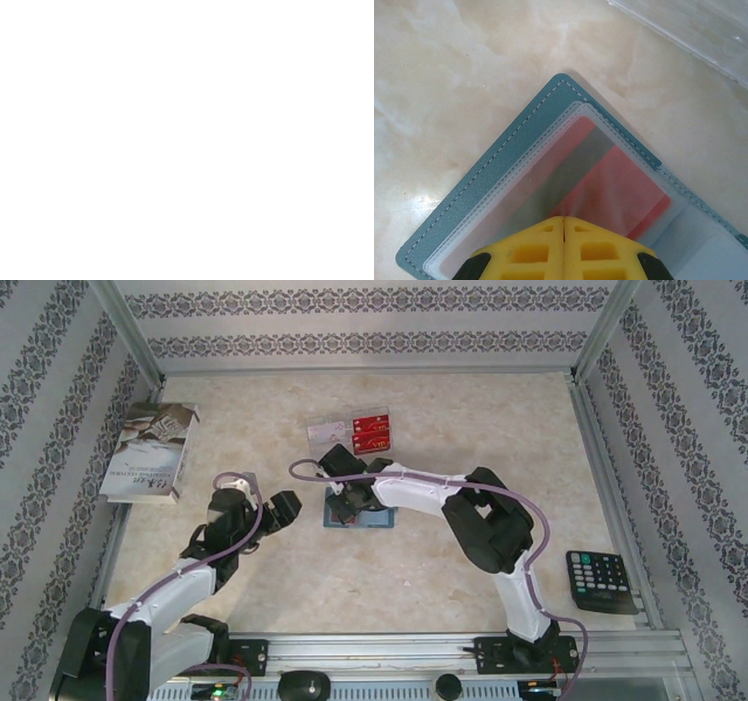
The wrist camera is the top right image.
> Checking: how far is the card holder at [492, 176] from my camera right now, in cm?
9.9
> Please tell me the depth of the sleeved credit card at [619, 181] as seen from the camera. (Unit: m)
0.099
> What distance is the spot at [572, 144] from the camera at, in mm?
99
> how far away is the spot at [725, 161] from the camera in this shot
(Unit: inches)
4.0
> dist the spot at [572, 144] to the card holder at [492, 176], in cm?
3.7
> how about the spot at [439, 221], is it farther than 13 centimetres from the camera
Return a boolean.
false
